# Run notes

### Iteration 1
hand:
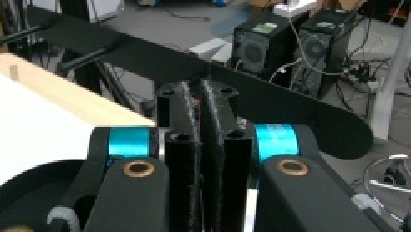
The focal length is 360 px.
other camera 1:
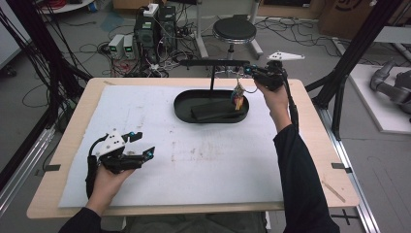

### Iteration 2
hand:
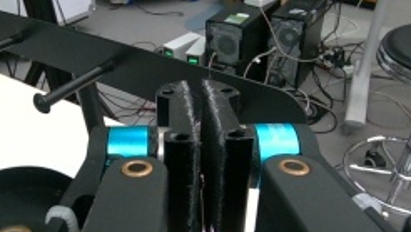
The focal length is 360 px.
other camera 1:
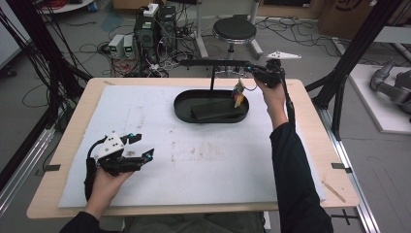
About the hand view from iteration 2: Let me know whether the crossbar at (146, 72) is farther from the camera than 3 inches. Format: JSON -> {"value": true}
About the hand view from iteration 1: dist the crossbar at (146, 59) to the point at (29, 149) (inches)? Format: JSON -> {"value_in": 11.0}
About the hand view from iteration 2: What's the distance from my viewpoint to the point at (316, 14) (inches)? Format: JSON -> {"value_in": 62.5}
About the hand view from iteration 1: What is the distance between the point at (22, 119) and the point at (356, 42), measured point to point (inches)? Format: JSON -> {"value_in": 83.6}
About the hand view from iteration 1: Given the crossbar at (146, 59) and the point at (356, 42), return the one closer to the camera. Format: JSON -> {"value": "crossbar at (146, 59)"}
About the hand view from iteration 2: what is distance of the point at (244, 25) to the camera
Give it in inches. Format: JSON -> {"value_in": 56.3}
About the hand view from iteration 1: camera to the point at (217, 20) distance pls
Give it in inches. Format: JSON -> {"value_in": 98.0}
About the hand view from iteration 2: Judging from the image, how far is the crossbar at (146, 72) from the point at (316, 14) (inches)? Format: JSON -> {"value_in": 61.3}
